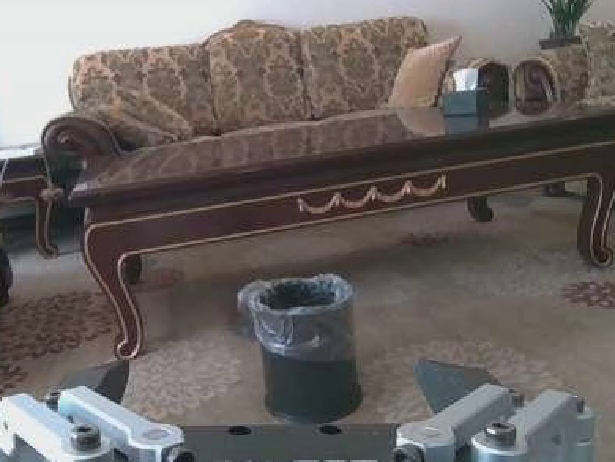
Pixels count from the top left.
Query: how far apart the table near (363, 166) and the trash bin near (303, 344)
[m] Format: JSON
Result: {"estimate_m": 0.68}
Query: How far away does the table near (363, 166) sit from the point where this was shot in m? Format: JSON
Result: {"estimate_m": 1.81}
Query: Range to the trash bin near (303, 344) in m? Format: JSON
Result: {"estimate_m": 1.31}
